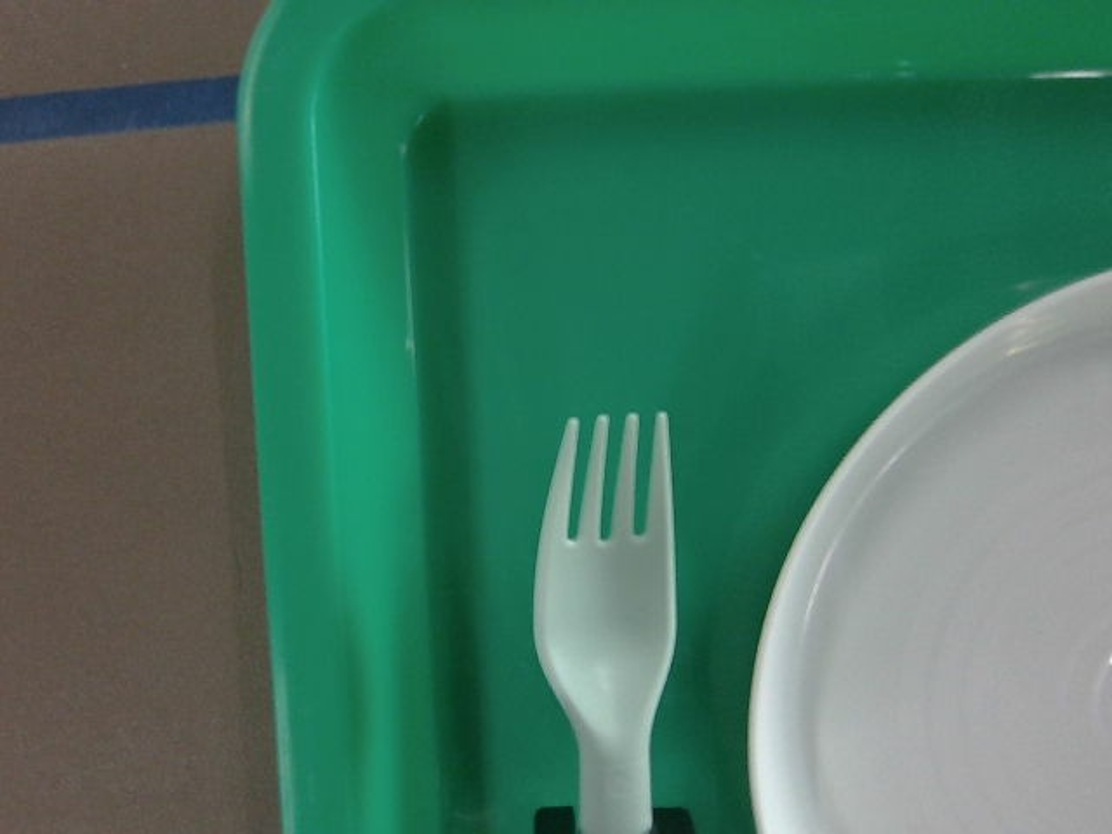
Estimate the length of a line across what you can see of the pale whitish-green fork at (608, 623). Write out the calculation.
True size: about 2.6 cm
Edges: (534, 623), (675, 623)
Size in the image = 675 - 534 = 141 px
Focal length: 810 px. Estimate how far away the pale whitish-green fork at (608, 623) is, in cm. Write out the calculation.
Distance = focal length * true size / size in the image = 810 * 2.6 / 141 = 14.9 cm
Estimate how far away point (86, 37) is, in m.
0.175
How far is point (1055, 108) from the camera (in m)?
0.168
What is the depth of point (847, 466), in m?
0.161
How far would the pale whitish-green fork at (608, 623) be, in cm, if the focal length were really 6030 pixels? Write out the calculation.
Distance = focal length * true size / size in the image = 6030 * 2.6 / 141 = 111.2 cm
